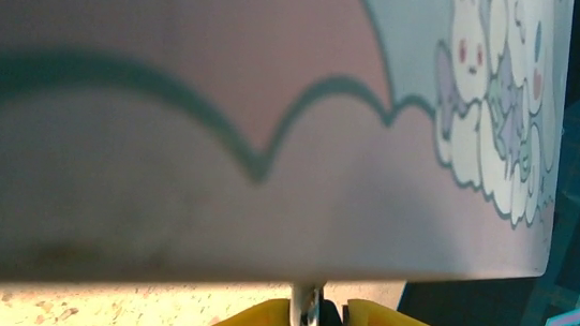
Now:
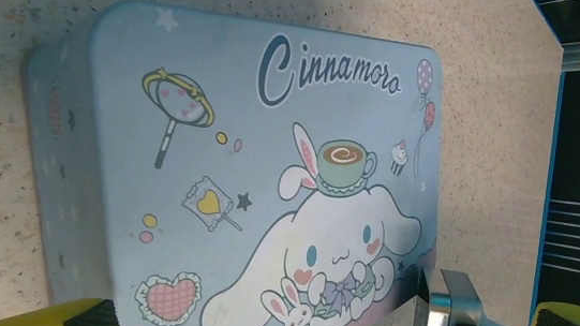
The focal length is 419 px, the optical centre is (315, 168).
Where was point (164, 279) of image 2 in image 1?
moved
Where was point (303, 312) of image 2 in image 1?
moved
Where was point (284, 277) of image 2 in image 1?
moved
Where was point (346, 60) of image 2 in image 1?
out of view
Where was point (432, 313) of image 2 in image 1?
moved
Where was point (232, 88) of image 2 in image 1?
out of view
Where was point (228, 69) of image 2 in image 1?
out of view
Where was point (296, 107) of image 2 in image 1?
out of view
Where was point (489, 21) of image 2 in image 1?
out of view
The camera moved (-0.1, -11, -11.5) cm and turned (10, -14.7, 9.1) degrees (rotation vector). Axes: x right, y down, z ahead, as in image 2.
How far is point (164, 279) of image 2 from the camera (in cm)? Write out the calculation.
Same point in image 1: it moved, so can't triangulate
Depth ≈ 11.9 cm
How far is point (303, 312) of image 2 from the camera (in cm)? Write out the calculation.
Same point in image 1: it moved, so can't triangulate
Depth ≈ 15.9 cm
